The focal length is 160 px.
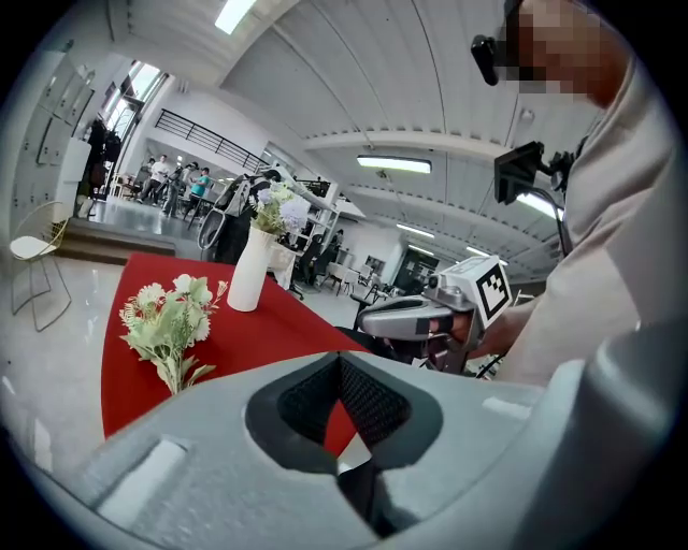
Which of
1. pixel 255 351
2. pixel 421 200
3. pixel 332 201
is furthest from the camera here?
pixel 332 201

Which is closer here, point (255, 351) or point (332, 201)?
point (255, 351)

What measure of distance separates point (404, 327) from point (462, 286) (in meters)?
0.09

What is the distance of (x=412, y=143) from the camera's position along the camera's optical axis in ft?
5.55

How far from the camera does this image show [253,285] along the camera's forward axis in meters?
0.42

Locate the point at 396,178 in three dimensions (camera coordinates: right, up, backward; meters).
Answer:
(1.191, 1.996, -3.069)

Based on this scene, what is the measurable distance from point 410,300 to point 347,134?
305.9cm

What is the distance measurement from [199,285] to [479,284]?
38.2 cm

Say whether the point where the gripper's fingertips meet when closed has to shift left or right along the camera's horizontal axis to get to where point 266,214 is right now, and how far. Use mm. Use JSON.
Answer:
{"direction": "left", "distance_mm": 189}

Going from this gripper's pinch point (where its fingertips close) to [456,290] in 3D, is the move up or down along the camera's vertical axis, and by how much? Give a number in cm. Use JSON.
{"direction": "up", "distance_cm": 3.2}

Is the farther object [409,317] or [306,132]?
[306,132]

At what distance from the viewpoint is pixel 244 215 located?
1.43 metres

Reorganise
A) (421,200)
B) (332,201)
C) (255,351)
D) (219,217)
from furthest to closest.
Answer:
(332,201) > (421,200) > (219,217) > (255,351)

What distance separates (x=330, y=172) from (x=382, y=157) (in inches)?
78.56

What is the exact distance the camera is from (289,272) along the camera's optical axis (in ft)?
7.39

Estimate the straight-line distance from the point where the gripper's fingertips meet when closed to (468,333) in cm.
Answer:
15.3

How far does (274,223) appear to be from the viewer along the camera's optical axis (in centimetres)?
38.5

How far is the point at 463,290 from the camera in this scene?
17.0 centimetres

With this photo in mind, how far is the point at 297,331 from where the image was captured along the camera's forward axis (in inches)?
18.47

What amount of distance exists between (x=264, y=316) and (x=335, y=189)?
14.136 feet

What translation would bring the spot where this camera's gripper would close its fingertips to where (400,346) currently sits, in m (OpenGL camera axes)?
(0.068, -0.039, -0.077)

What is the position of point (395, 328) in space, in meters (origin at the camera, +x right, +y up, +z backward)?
(0.058, -0.058, -0.162)

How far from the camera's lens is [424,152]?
191.9 cm

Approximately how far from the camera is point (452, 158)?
1767 mm

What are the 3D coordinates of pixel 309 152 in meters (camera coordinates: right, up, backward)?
(-0.653, 2.578, -2.969)

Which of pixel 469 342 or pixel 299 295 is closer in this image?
pixel 469 342

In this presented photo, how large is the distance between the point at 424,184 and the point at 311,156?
243.0 cm
